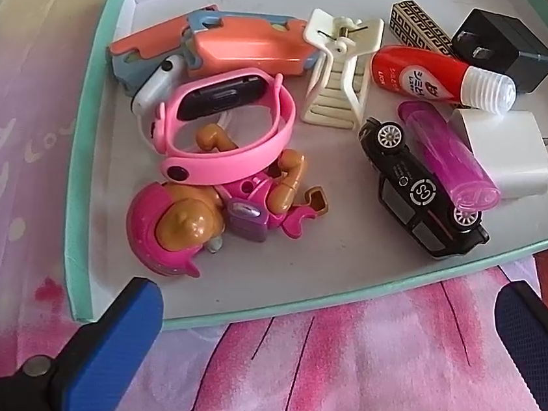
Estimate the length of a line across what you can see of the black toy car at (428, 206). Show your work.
Actual size: about 6.7 cm
Edges: (360, 130), (468, 251)
Apparent size = sqrt((468 - 360)^2 + (251 - 130)^2) = 162 px
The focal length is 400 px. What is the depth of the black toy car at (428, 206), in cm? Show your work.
Distance = focal length * actual size / apparent size = 400 * 6.7 / 162 = 16.5 cm
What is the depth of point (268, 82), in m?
0.177
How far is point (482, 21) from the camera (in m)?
0.188
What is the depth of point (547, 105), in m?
0.217
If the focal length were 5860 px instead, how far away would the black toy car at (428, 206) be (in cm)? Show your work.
Distance = focal length * actual size / apparent size = 5860 * 6.7 / 162 = 242.4 cm
